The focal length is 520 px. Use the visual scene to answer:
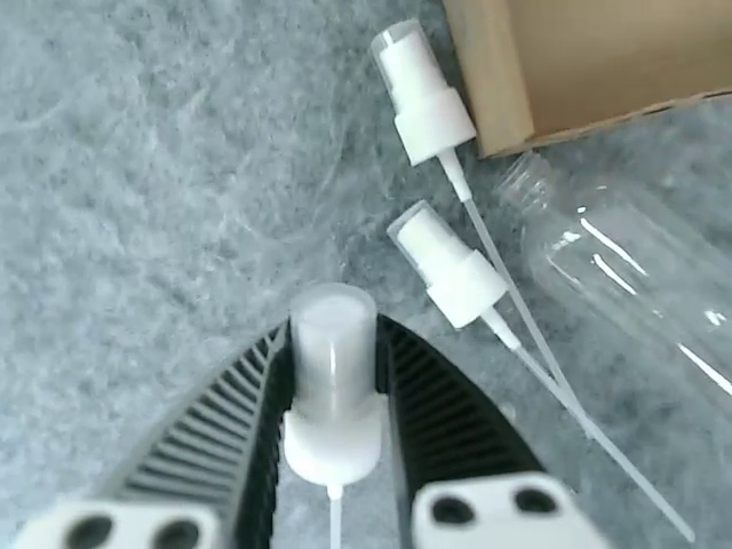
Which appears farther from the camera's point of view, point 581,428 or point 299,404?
point 581,428

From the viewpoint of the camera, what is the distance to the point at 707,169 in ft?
0.579

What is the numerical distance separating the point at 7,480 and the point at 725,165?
0.946ft

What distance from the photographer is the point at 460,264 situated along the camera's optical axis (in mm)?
165

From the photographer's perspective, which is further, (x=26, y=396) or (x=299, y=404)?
(x=26, y=396)

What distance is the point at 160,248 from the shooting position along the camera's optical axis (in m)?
0.190

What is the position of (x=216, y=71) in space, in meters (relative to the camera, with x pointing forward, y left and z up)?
(0.185, 0.053, 0.073)

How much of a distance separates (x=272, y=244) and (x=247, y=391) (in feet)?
0.295

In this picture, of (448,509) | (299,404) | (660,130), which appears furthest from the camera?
(660,130)

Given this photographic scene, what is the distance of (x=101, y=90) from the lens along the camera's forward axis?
0.188m

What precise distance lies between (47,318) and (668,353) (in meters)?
0.226

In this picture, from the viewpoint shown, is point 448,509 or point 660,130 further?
point 660,130

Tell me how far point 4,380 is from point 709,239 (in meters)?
0.262

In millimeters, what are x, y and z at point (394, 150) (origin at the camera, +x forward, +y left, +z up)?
(183, -10, 45)

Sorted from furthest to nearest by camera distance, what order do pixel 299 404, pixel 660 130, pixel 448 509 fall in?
pixel 660 130
pixel 299 404
pixel 448 509

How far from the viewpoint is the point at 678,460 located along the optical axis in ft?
0.606

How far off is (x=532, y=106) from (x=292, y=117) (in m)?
0.084

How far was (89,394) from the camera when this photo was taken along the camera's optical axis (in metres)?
0.195

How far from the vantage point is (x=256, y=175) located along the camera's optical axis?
0.611 ft

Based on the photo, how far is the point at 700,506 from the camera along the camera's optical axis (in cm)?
18.6

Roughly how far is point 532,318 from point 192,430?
12.8 centimetres

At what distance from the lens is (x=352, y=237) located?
0.185 meters

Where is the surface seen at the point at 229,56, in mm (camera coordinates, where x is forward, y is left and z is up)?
(184, 48, 78)
